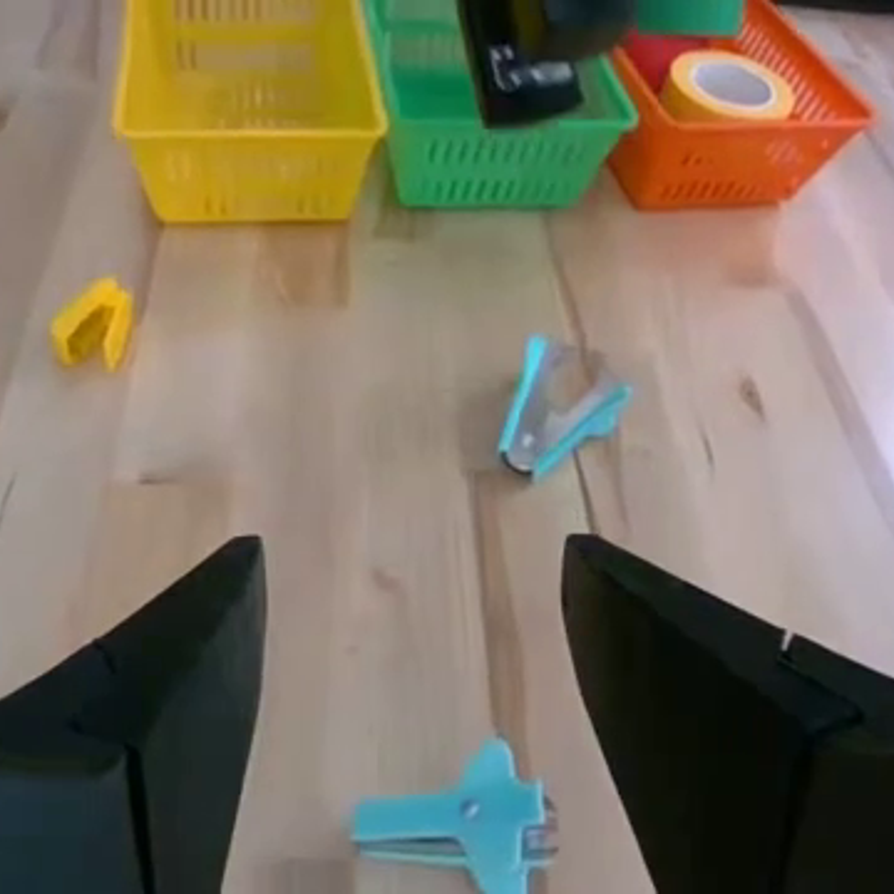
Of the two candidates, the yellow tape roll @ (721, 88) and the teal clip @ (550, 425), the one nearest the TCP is the teal clip.
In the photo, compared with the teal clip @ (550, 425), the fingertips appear lower.
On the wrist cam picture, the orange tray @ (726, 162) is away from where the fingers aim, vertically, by 0.045 m up.
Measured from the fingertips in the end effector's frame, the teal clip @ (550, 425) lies 0.062 m right, 0.046 m down and 0.193 m forward.
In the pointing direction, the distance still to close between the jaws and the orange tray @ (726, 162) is 0.308 m.
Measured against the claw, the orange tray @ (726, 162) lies right.
